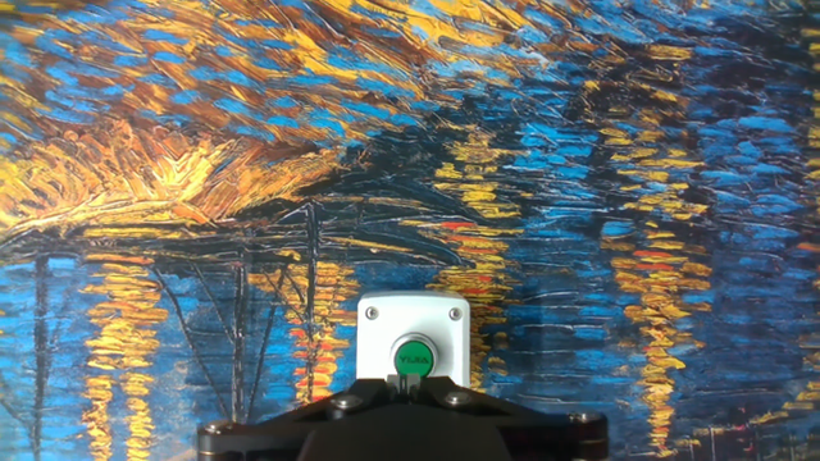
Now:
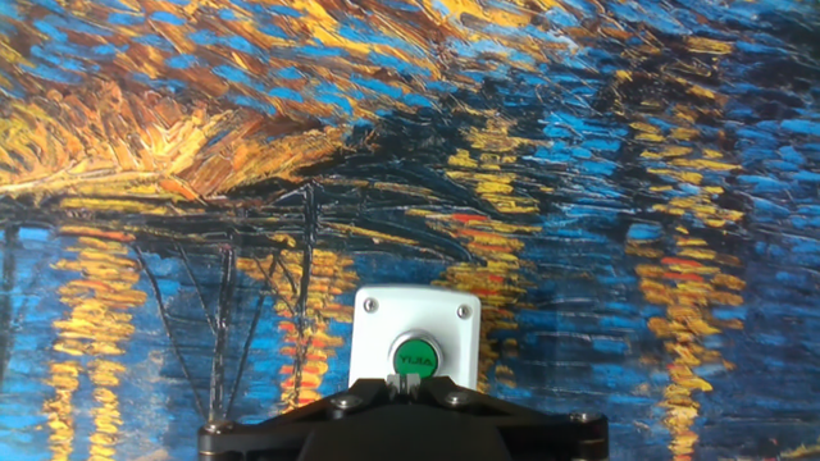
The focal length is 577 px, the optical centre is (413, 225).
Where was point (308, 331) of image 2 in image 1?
[316, 335]
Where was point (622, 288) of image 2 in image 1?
[599, 280]
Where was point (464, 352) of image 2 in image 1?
[457, 350]
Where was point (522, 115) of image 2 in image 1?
[500, 128]
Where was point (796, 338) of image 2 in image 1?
[759, 317]
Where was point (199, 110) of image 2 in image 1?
[204, 141]
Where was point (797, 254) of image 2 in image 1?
[758, 240]
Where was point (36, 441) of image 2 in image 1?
[78, 448]
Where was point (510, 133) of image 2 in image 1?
[490, 145]
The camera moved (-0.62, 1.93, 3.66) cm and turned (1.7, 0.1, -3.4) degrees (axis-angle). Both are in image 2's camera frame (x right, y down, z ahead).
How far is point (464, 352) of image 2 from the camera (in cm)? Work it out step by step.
Same point in image 1: (457, 350)
Lens distortion: small
Corrected for the turn = (457, 350) rotated by (-1.7, -0.1, 3.4) degrees = (448, 370)
Shift in y = 370 - 352 = 18 px
Pixels from centre = 370 - 225 = 145 px
Depth = (focal length * move down - pixels from centre * move ahead) / shift = (577 * 1.93 - 145 * 3.66) / 18 = (1113.61 - 530.7) / 18 = 582.91 / 18 = 32.4 cm
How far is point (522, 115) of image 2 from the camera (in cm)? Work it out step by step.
Same point in image 1: (500, 128)
Lens distortion: small
Corrected for the turn = (500, 128) rotated by (-1.7, -0.1, 3.4) degrees = (504, 151)
Shift in y = 151 - 115 = 36 px
Pixels from centre = 151 - 225 = -74 px
Depth = (focal length * move down - pixels from centre * move ahead) / shift = (577 * 1.93 - (-74) * 3.66) / 36 = (1113.61 - (-270.84)) / 36 = 1384.45 / 36 = 38.5 cm
